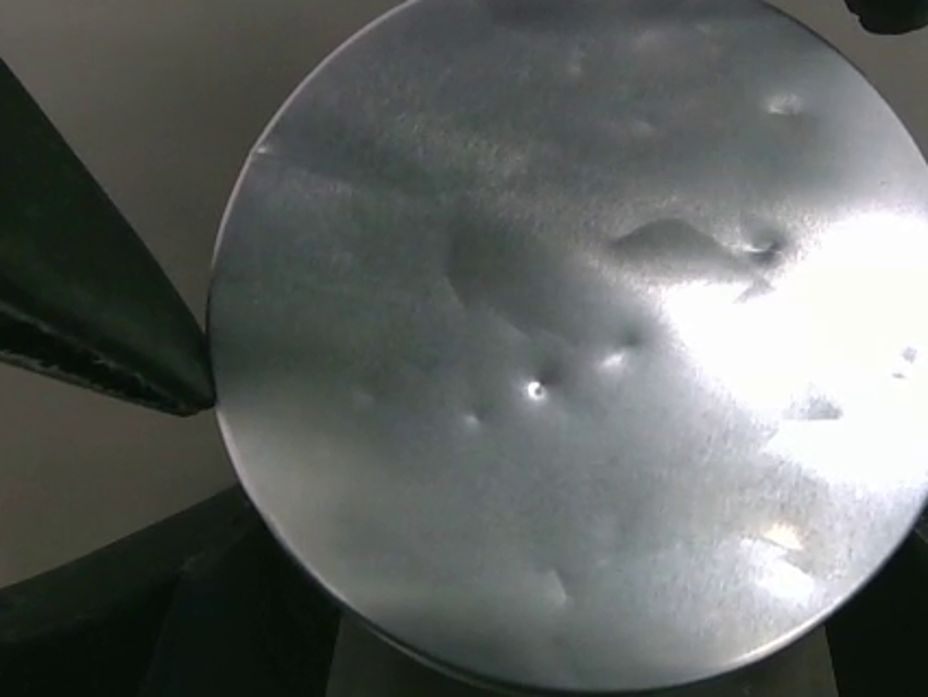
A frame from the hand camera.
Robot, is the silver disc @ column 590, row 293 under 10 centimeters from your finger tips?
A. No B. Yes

B

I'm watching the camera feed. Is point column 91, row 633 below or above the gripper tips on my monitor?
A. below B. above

A

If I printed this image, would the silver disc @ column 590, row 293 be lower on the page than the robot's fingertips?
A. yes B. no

B

